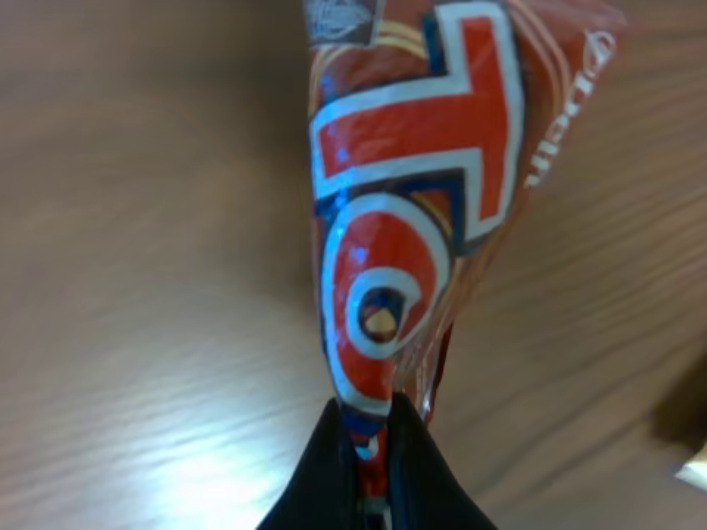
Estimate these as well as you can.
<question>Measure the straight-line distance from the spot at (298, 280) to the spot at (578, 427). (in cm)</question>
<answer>15.9 centimetres</answer>
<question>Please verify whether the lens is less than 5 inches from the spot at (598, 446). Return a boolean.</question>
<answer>false</answer>
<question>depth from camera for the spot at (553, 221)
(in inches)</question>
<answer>8.6 inches</answer>
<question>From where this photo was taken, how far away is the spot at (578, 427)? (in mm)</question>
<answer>237 millimetres</answer>
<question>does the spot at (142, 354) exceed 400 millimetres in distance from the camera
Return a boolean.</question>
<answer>false</answer>
